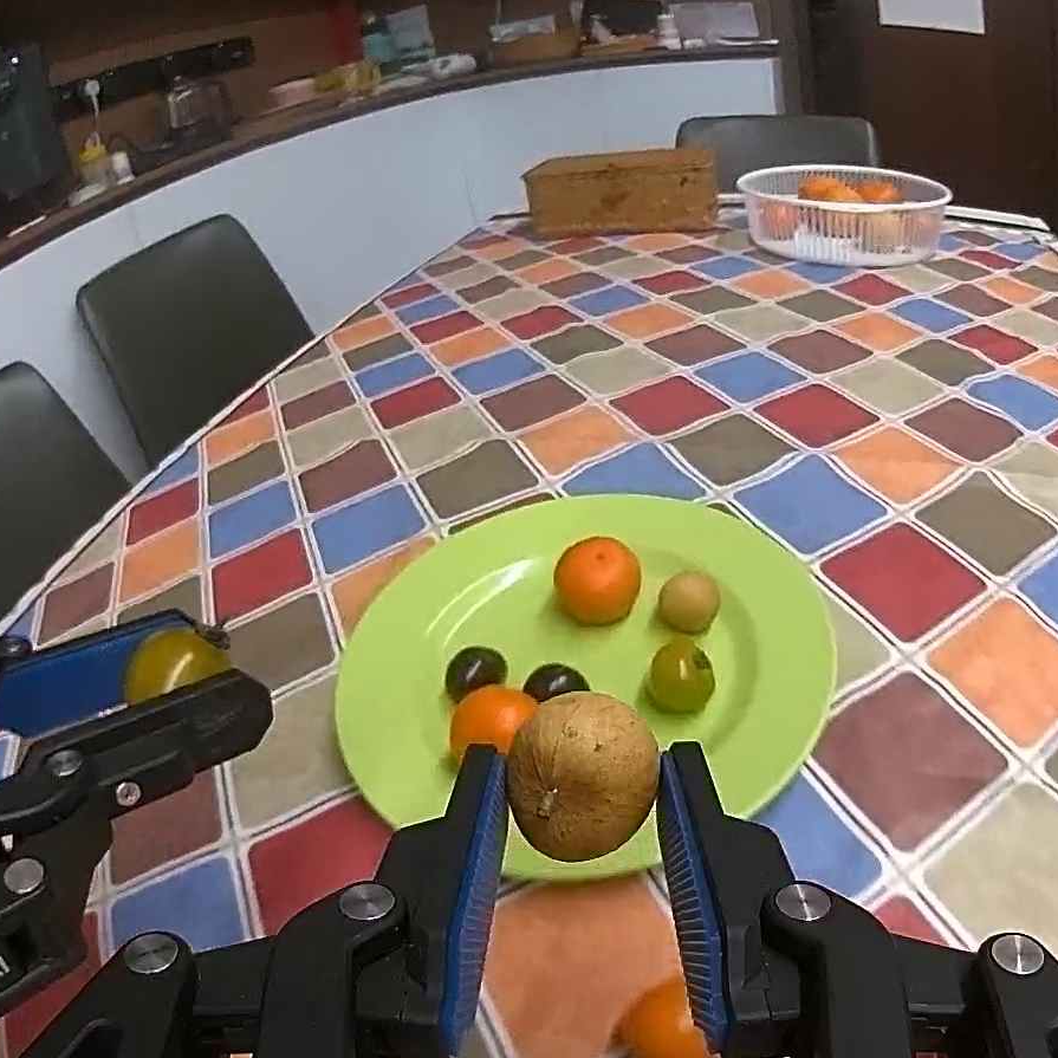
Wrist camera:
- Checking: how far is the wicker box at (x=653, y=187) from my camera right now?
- 85 centimeters
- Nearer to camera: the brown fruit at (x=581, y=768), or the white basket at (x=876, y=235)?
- the brown fruit
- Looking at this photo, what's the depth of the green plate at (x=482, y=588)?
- 37 centimeters
